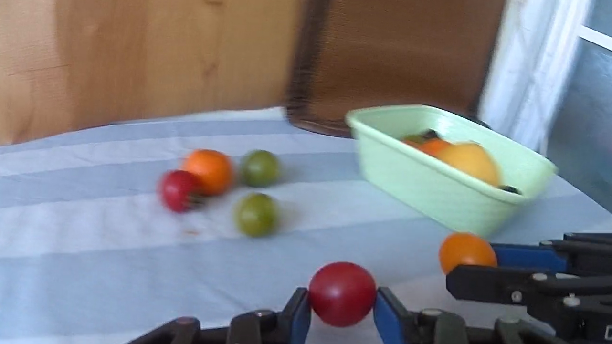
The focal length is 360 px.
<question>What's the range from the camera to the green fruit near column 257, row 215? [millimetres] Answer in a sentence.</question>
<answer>In this image, the depth of the green fruit near column 257, row 215 is roughly 210 millimetres.</answer>
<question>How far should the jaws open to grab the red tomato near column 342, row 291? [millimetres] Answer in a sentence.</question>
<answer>To fit around the red tomato near column 342, row 291, the fingers should spread 28 millimetres.</answer>
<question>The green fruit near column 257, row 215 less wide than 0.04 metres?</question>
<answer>yes</answer>
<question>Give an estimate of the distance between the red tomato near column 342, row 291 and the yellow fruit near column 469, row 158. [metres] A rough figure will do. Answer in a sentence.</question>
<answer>As the crow flies, the red tomato near column 342, row 291 to the yellow fruit near column 469, row 158 is 0.17 metres.</answer>
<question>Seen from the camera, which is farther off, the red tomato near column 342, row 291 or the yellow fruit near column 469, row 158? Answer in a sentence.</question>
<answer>Of the red tomato near column 342, row 291 and the yellow fruit near column 469, row 158, the one with the larger depth is the yellow fruit.</answer>
